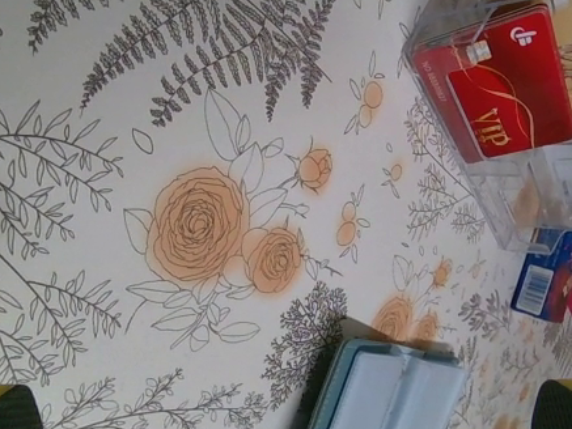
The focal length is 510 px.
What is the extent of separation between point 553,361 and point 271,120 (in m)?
0.491

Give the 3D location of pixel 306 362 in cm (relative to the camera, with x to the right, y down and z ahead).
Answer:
(0.9, 6.7, 22.9)

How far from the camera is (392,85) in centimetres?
22.8

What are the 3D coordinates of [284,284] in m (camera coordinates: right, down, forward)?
(-0.001, 0.028, 0.207)

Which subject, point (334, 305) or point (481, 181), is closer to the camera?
point (334, 305)

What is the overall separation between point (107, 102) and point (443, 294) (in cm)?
23.9

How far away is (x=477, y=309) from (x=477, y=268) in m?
0.034

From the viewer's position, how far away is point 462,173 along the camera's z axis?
29.4 cm

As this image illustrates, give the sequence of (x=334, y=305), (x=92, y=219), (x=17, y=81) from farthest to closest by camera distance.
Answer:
(x=334, y=305) > (x=92, y=219) > (x=17, y=81)

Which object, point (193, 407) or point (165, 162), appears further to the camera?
point (193, 407)

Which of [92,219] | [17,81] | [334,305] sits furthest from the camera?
[334,305]

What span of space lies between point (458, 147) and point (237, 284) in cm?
15.3

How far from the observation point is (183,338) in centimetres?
17.5

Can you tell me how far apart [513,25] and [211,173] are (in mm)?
138

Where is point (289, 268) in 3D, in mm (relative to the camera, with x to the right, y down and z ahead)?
(1, 22, 207)

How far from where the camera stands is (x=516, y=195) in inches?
14.06

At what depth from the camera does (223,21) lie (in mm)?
159

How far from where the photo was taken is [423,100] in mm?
249

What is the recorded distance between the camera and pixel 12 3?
0.384ft

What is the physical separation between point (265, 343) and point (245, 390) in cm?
2.0

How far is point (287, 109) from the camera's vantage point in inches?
7.33

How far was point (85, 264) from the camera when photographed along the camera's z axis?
14.4cm

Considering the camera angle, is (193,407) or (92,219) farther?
(193,407)
